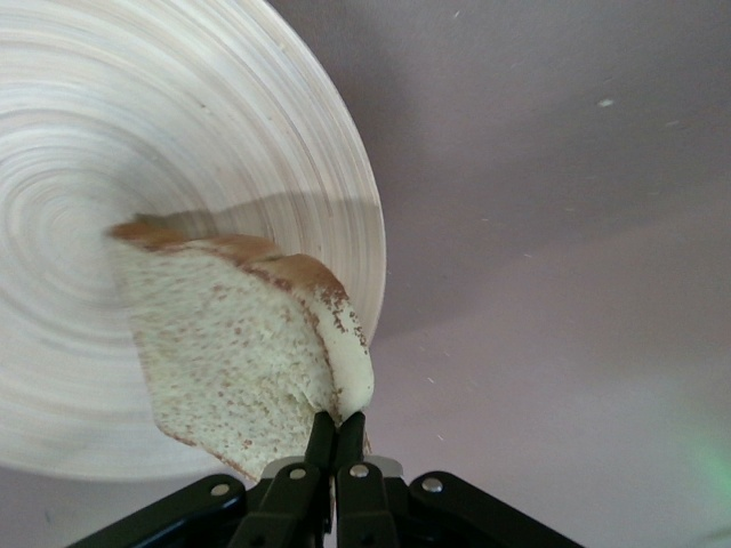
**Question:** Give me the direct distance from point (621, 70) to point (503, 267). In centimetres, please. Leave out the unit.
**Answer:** 11.4

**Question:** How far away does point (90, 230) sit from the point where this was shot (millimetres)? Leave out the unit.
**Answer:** 228

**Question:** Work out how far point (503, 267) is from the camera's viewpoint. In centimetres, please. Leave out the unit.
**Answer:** 25.9

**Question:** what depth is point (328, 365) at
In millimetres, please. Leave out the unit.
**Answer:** 149

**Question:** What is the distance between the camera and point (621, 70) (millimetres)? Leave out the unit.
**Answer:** 206

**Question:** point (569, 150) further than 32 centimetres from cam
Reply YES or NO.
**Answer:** NO.

